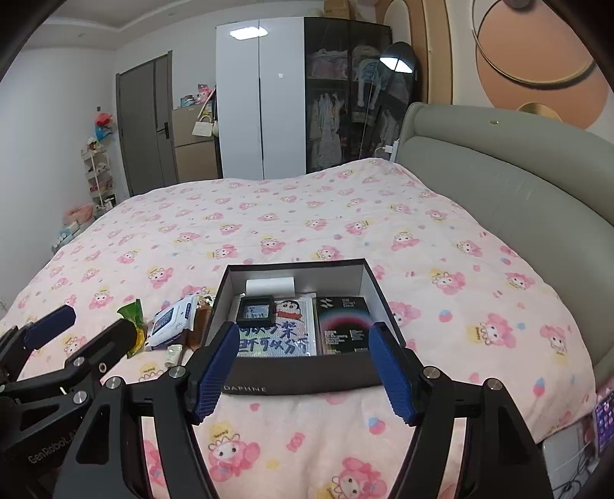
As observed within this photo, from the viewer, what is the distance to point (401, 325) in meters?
0.417

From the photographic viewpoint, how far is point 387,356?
89 millimetres

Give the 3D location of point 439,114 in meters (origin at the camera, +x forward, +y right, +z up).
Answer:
(0.897, 0.705, 0.772)

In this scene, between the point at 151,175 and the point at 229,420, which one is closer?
the point at 229,420

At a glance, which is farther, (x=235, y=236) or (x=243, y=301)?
(x=235, y=236)

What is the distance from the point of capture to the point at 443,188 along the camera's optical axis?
85.7cm

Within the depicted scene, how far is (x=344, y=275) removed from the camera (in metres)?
0.511

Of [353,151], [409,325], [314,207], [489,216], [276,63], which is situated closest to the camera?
[409,325]

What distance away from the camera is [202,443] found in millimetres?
255

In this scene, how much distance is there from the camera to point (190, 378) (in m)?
0.069

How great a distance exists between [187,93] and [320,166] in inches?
63.81

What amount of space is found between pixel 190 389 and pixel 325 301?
16.33 inches

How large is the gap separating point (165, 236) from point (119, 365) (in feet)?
1.759

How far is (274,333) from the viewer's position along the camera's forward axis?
412 millimetres

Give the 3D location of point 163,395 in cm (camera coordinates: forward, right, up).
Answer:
(5.7, -4.5, -4.3)

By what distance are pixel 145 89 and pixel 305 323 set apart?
3.124 metres

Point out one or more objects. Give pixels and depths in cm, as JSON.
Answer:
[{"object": "picture pack", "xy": [284, 329], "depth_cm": 41.9}, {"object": "bed", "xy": [383, 230], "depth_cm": 71.6}, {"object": "dark carton", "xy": [343, 326], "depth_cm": 41.6}, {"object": "roll", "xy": [270, 286], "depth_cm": 47.5}]

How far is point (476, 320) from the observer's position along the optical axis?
0.344 m
